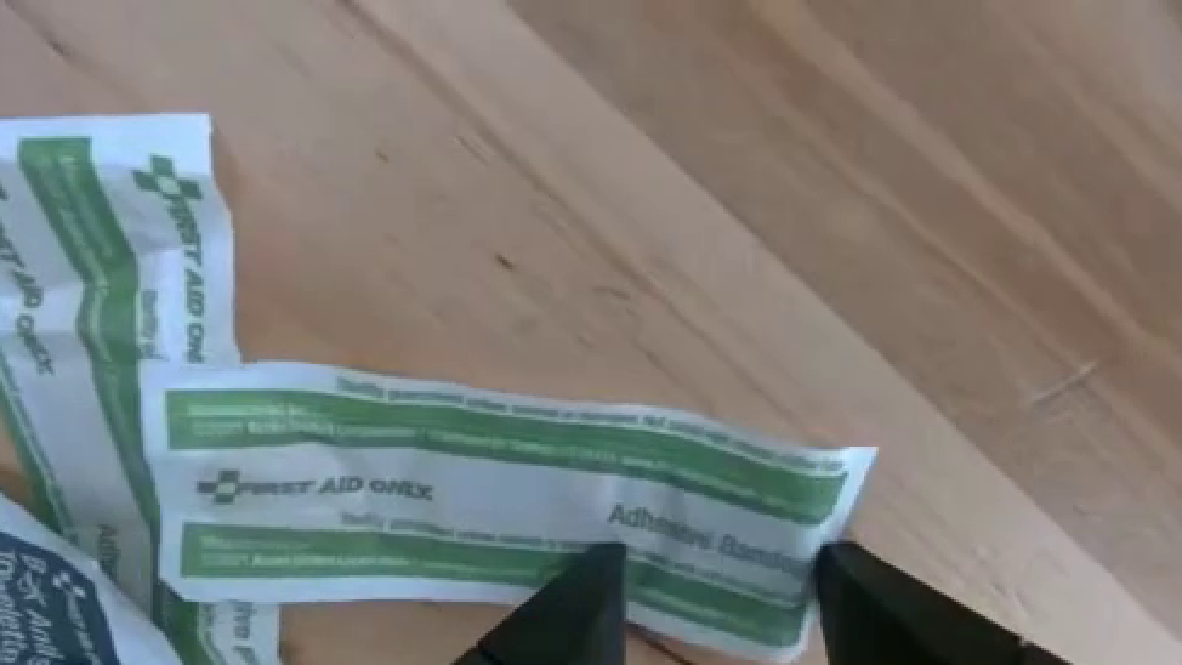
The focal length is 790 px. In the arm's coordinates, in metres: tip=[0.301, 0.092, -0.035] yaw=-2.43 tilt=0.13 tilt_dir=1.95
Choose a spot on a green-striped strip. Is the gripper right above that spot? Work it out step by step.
Green-striped strip: at (787, 498)
Going straight down, the gripper lands at: (735, 572)
Error right in the picture ≈ 0.006 m
Error up in the picture ≈ 0.013 m
Picture right, in the arm's axes = (cos(yaw), sin(yaw)) = (cos(-2.43), sin(-2.43)) = (-0.757, -0.653)
Picture up, in the arm's axes = (-sin(yaw), cos(yaw)) = (0.653, -0.757)
Move = error right × picture right + error up × picture up = 0.006 × (-0.757, -0.653) + 0.013 × (0.653, -0.757) = (0.004, -0.014) m
Target = tip + move = (0.301, 0.092) + (0.004, -0.014) = (0.305, 0.078) m
Length of the move = √(0.004² + (-0.014)²) = 0.015 m
Lined up (within 0.02 m)? 0.015 < 0.02, so yes
